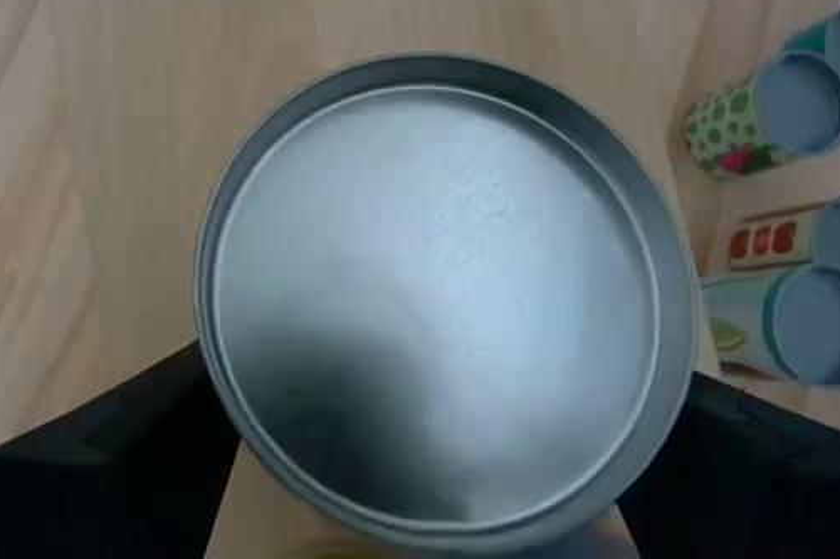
the silver-topped can seen at x=444, y=297 width across	7 cm.
